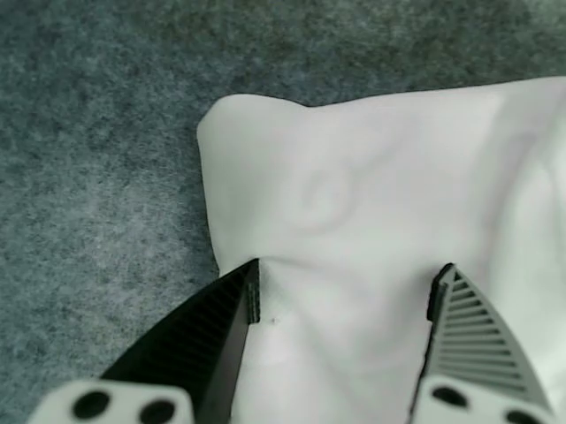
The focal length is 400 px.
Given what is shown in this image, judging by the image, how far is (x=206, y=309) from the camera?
10.6cm

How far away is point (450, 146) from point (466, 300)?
5.5cm

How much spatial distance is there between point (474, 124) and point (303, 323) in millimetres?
88

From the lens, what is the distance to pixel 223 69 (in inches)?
5.69

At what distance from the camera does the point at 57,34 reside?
0.138 meters

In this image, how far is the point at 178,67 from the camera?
14.4cm

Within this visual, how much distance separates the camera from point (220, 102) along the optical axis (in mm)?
146

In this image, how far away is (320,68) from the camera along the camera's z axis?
14.6cm

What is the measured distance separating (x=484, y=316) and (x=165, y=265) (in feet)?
0.379

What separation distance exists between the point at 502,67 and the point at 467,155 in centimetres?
4.1

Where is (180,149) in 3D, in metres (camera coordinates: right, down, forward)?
(-0.036, -0.022, 0.152)

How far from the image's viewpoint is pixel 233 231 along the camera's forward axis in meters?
0.139

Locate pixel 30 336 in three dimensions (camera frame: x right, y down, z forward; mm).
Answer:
(-102, 53, 169)

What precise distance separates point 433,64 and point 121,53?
112 millimetres

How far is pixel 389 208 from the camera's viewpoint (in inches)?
5.31

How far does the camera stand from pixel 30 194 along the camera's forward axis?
0.154 m

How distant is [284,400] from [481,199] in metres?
0.095

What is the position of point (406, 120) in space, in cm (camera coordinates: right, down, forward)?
(4.4, -2.9, 13.5)
